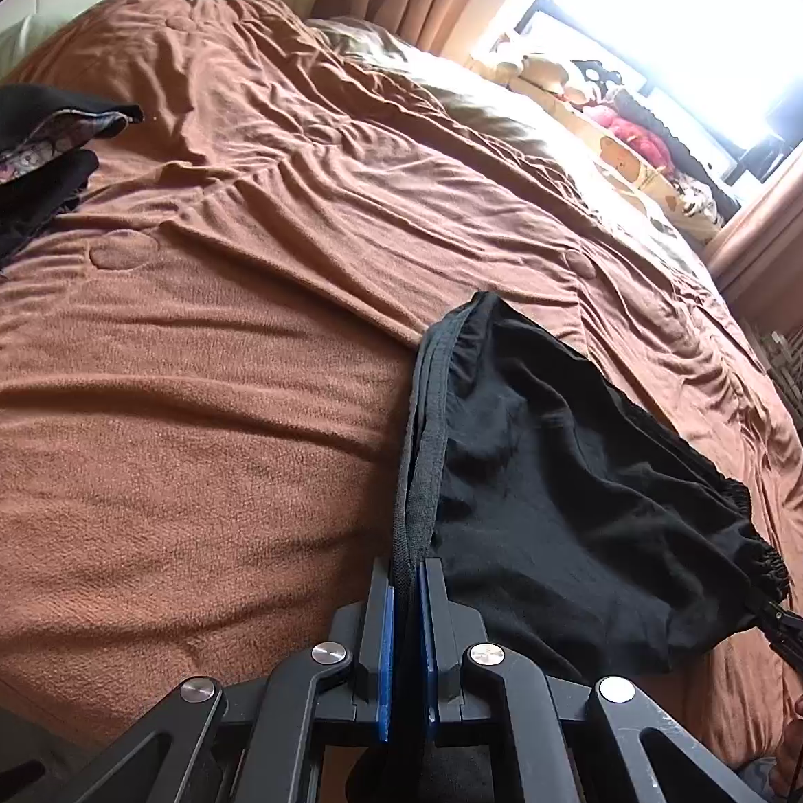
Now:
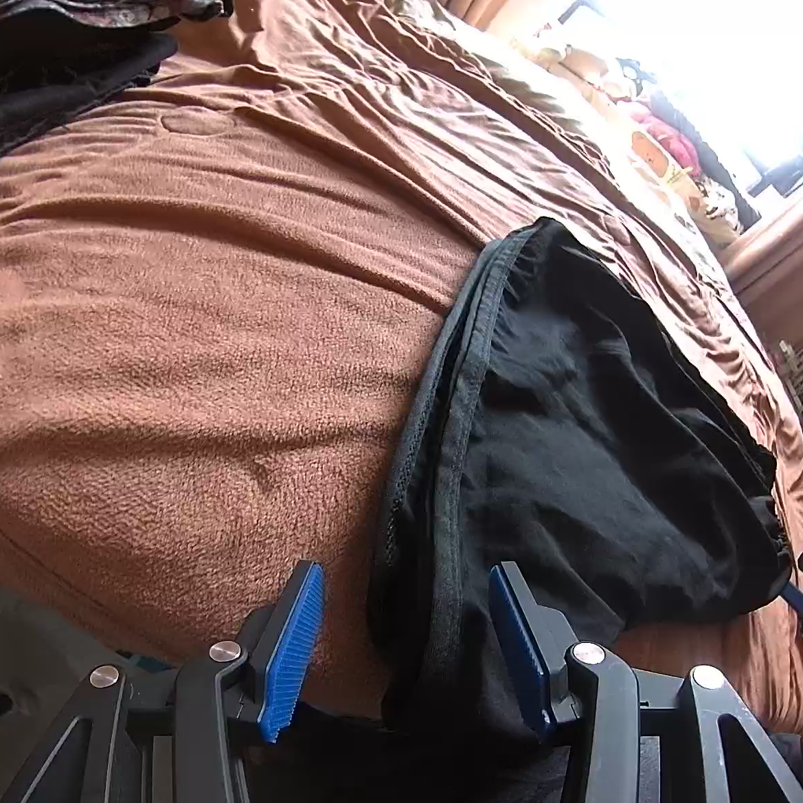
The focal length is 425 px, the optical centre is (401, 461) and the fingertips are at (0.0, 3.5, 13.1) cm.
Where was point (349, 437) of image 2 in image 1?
[260, 612]
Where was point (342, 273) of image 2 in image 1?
[254, 432]
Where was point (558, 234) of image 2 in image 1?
[495, 307]
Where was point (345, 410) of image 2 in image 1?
[256, 588]
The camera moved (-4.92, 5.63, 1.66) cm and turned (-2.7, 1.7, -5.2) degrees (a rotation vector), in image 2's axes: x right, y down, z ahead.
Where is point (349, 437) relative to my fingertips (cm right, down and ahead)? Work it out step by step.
Same point in image 1: (260, 612)
Lens distortion: too large to triangulate
Estimated depth ≈ 14.4 cm
Right of the camera = (x - centre x) · depth / focal length = (349 - 401) · 14.4 / 425 = -1.8 cm
Down from the camera = (y - centre y) · depth / focal length = (437 - 461) · 14.4 / 425 = -0.8 cm
From the fingertips = (right, down, depth) - fingertips = (-1.8, -0.8, 14.4) - (0.0, 3.5, 13.1) = (-1.8, -4.3, 1.3) cm
Between the fingers? no
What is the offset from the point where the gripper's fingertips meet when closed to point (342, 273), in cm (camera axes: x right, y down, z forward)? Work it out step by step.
Same point in image 1: (254, 432)
Lens distortion: too large to triangulate
Estimated depth ≈ 18.3 cm
Right of the camera ≈ -2.8 cm
Down from the camera ≈ -8.8 cm
From the fingertips = (right, down, depth) - fingertips = (-2.8, -8.8, 18.3) - (0.0, 3.5, 13.1) = (-2.8, -12.3, 5.2) cm
Between the fingers? no
